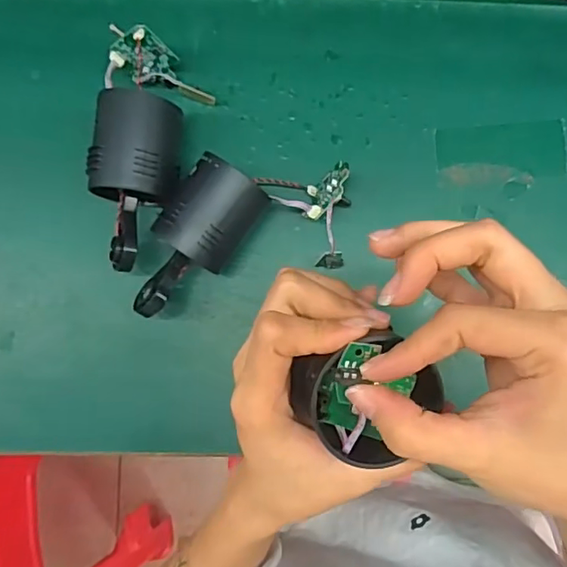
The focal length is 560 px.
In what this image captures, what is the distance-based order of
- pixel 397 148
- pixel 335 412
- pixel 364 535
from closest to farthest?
pixel 335 412
pixel 364 535
pixel 397 148

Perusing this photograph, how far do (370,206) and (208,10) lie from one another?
0.646 ft

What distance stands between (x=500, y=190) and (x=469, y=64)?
0.324 feet

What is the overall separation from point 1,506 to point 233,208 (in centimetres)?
56.0

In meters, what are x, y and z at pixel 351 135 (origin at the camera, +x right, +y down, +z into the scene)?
(0.055, -0.112, 0.423)

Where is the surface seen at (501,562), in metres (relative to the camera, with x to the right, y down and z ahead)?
(0.119, 0.151, 0.282)

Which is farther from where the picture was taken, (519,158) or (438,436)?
(519,158)

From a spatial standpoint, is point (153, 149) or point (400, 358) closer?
point (400, 358)

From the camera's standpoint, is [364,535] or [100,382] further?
[100,382]

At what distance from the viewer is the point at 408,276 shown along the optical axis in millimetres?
198

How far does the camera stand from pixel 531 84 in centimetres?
41.1

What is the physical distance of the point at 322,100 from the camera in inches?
16.86

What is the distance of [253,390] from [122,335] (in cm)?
23.8

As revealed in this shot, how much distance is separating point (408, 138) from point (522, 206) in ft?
0.33

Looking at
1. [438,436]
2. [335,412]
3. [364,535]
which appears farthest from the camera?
[364,535]

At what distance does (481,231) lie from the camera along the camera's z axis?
19.3 centimetres

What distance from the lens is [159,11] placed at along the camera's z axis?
457 millimetres

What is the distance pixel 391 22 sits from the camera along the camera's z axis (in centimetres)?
43.0

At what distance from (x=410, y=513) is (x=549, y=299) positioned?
0.23 m

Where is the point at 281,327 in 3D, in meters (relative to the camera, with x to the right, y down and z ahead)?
(0.001, 0.016, 0.209)

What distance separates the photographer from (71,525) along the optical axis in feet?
3.77

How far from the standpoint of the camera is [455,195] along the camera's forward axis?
0.41 meters

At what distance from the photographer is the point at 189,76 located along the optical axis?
0.44m
